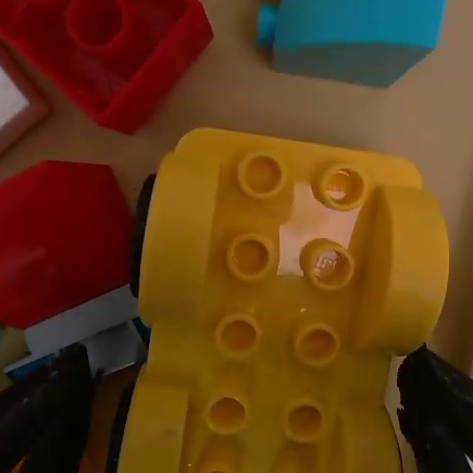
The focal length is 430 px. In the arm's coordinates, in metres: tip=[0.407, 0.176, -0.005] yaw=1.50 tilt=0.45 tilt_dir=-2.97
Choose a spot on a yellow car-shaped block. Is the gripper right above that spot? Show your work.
Yellow car-shaped block: pixel (285, 288)
Going straight down, the gripper lands at: (243, 370)
Error right in the image ≈ 0.010 m
Error up in the image ≈ 0.022 m
Image right, in the arm's axes = (cos(yaw), sin(yaw)) = (cos(1.50), sin(1.50)) = (0.071, 0.997)
Image up, in the arm's axes = (-sin(yaw), cos(yaw)) = (-0.997, 0.071)
Move = error right · image right + error up · image up = 0.010 · (0.071, 0.997) + 0.022 · (-0.997, 0.071) = (-0.021, 0.012) m
Goal = tip + move = (0.407, 0.176) + (-0.021, 0.012) = (0.386, 0.188) m
Distance to move = √((-0.021)² + 0.012²) = 0.024 m
Lined up (within 0.02 m)? 0.024 ≥ 0.02, so no
